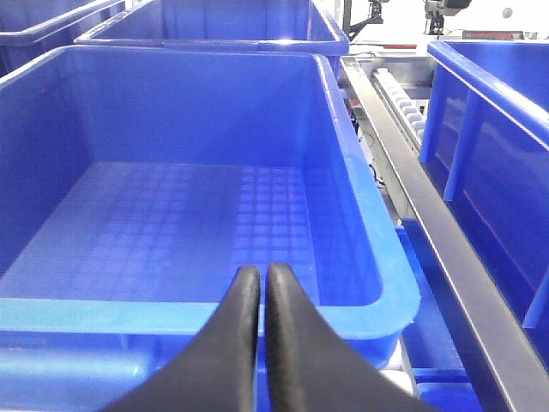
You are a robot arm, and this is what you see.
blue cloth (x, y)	no blue cloth visible
empty blue bin in frame	yes
metal rail position in the image	[446, 250]
